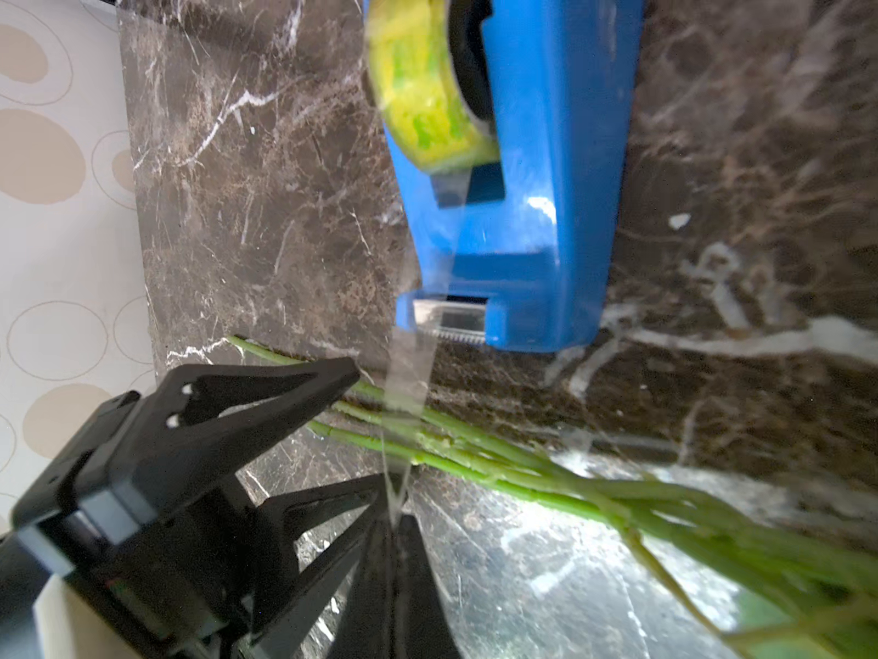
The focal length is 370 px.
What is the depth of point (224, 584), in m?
0.138
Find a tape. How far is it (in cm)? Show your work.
Location: (440, 129)
Edge pixels: (372, 91), (485, 76)
Size in pixels = √((485 − 372)² + (91 − 76)²) = 114 px
Actual size ≈ 2.5 cm
Depth = focal length × actual size / size in pixels = 370 × 2.5 / 114 = 8.1 cm
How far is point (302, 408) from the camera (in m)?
0.131
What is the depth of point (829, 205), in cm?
7.8
